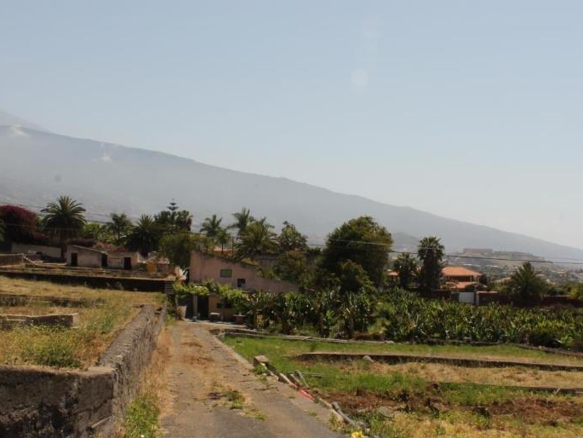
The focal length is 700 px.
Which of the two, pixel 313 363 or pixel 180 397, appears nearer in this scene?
pixel 180 397

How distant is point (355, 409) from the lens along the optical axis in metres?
17.6

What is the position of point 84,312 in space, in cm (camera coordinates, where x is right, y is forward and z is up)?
(-580, 2005, -261)

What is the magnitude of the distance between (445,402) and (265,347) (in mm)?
14849

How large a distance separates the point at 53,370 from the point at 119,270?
40194 mm

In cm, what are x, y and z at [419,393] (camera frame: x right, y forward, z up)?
(387, 2106, -526)

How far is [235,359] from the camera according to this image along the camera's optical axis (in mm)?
25594

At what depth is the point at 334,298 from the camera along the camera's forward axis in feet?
161

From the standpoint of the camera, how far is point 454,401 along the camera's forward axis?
2005 centimetres

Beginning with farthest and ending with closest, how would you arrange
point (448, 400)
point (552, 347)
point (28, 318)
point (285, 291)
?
1. point (285, 291)
2. point (552, 347)
3. point (448, 400)
4. point (28, 318)

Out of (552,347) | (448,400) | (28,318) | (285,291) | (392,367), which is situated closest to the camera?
(28,318)

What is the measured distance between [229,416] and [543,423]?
8494 mm

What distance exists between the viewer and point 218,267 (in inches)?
2451

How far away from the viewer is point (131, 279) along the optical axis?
39.1 meters

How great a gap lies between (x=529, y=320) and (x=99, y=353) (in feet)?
134

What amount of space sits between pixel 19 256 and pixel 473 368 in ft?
95.5

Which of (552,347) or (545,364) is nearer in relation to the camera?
(545,364)

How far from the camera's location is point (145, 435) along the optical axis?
11.2 metres

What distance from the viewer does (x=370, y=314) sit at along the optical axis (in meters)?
47.2

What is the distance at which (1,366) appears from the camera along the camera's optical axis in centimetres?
793

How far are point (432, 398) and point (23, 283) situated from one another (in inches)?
777

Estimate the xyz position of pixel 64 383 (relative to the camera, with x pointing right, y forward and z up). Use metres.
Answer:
(-2.82, 8.94, -2.05)
